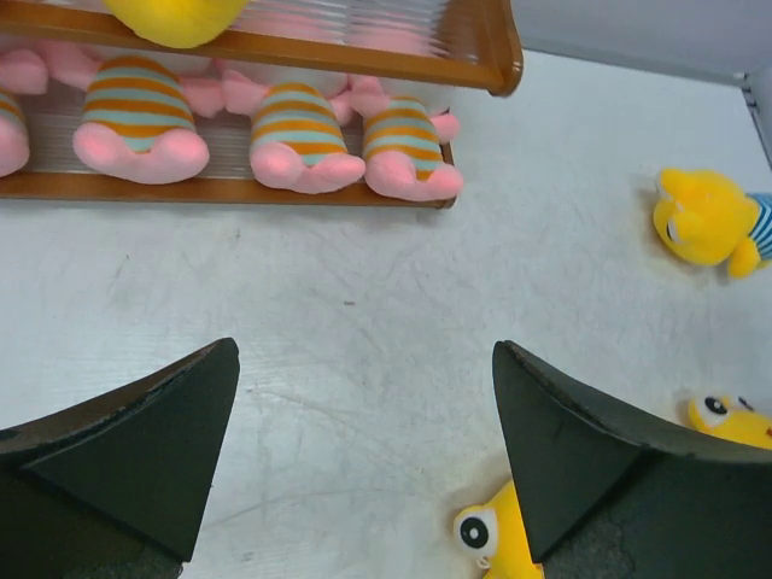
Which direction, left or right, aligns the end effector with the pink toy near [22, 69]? Left.
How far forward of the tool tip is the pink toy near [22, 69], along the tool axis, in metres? 0.259 metres.
